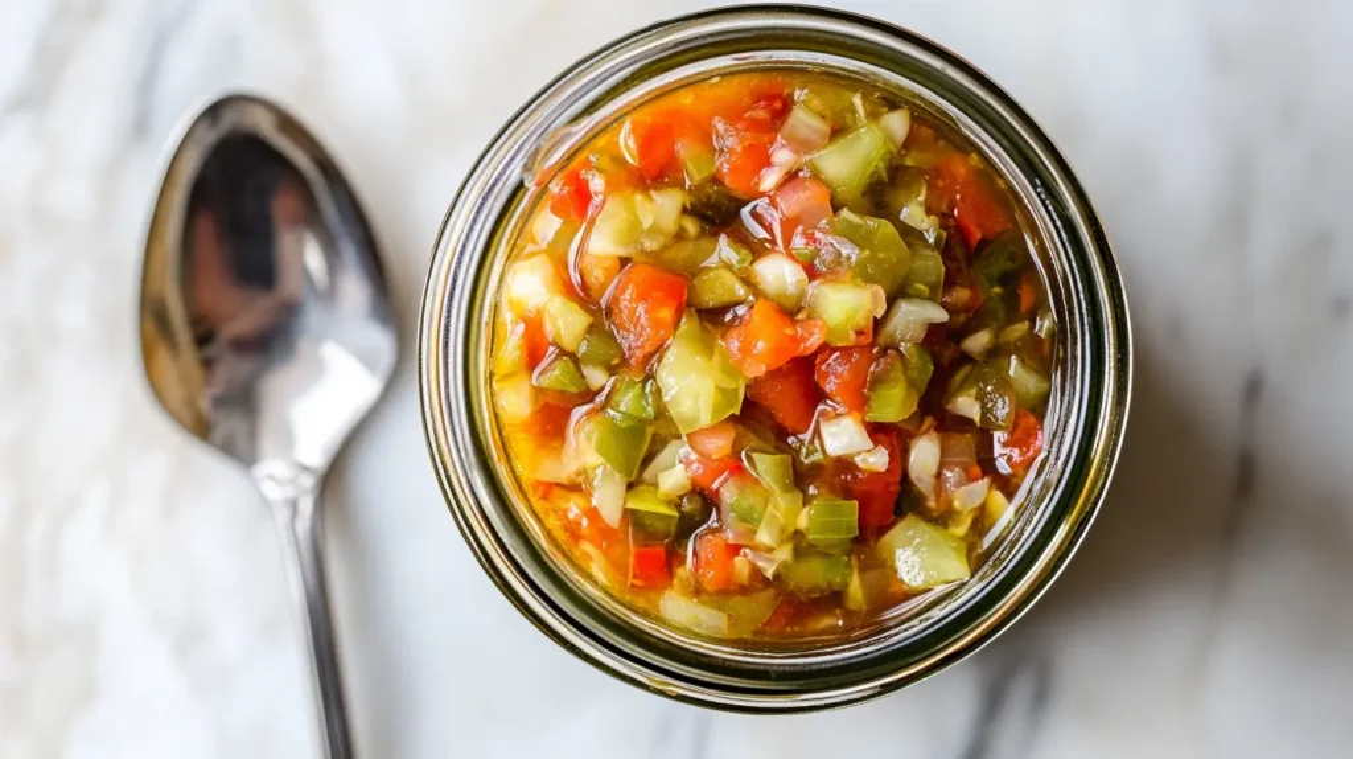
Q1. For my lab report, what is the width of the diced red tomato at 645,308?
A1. 0.9 centimetres.

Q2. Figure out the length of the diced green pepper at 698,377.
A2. 1.4 centimetres.

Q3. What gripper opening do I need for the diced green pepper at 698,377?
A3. 1.0 centimetres.

